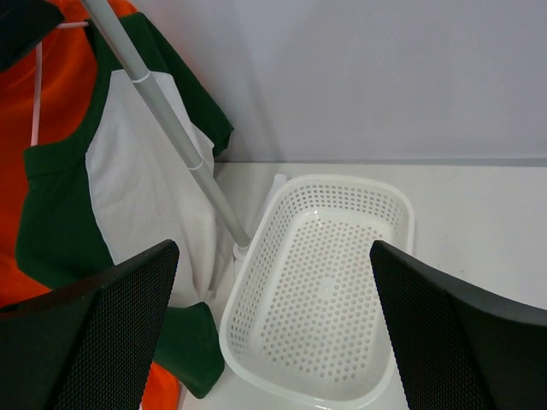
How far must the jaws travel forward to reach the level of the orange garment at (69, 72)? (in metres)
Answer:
About 0.330 metres.
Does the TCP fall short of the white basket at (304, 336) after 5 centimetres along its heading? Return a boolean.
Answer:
True
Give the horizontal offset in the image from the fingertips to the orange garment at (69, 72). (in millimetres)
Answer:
Left: 271 millimetres.
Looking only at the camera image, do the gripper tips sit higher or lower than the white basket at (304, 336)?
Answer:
Higher.
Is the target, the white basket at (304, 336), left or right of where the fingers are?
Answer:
Right.
